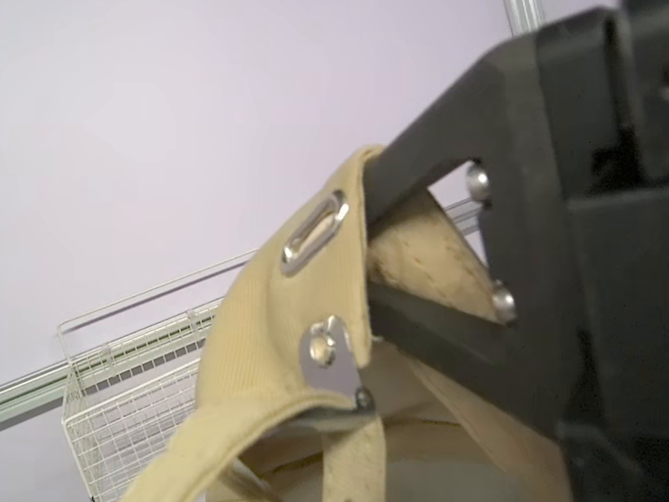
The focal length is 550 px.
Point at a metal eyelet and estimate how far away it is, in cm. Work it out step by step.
Pixel: (313, 240)
Opposite edges: (281, 269), (345, 198)
Apparent span = √((345 - 281)² + (269 - 198)²) = 96 px
Physical span ≈ 2.3 cm
Depth = focal length · physical span / apparent span = 550 · 2.3 / 96 = 13.2 cm
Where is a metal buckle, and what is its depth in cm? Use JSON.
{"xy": [327, 342], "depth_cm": 11.6}
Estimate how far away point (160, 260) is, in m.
0.63
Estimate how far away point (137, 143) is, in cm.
62.1
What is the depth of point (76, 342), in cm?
61.3
